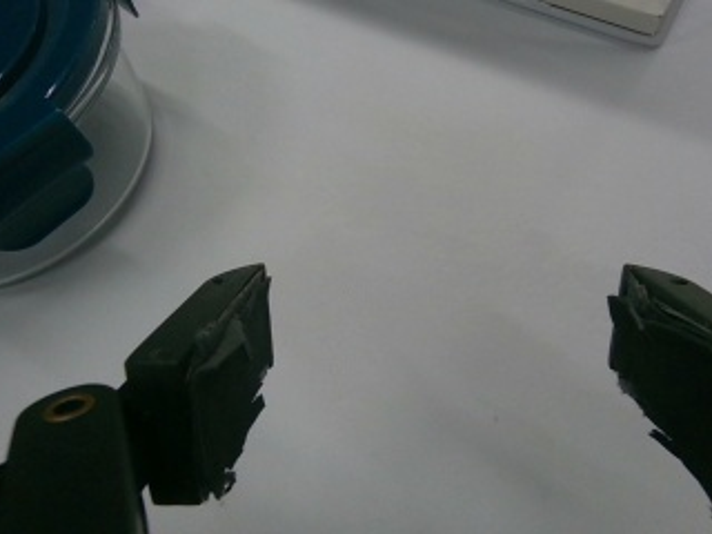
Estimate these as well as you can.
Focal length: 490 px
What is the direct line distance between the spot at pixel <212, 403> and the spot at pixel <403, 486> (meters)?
~0.099 m
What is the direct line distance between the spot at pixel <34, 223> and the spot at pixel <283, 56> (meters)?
~0.134 m
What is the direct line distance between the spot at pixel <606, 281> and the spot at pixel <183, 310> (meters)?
~0.148 m
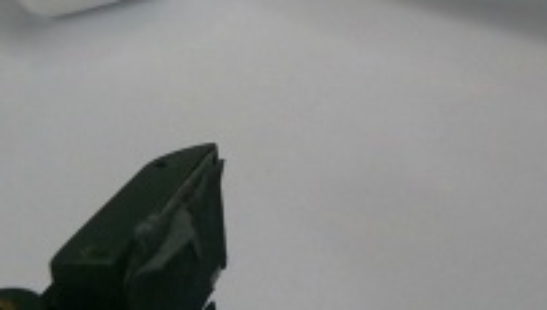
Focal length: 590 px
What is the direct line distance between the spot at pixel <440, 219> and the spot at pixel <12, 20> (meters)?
~0.304 m
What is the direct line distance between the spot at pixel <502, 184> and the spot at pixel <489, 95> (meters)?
~0.042 m
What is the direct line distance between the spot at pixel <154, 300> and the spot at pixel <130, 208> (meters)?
~0.014 m
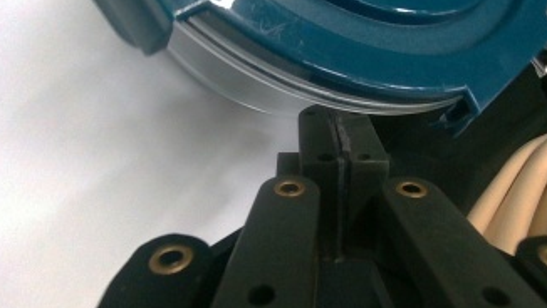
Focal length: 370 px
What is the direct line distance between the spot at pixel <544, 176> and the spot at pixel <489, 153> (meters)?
~0.044 m
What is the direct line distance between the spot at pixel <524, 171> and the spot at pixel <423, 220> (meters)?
~0.256 m
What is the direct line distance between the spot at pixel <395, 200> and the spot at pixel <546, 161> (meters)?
~0.263 m
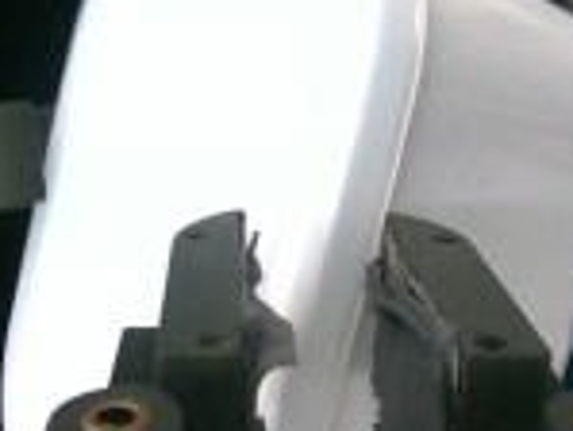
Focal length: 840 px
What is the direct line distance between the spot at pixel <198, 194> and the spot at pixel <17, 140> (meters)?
~0.054 m
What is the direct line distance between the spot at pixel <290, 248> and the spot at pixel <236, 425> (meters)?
~0.044 m
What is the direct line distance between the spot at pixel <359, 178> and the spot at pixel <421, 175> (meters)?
~0.016 m
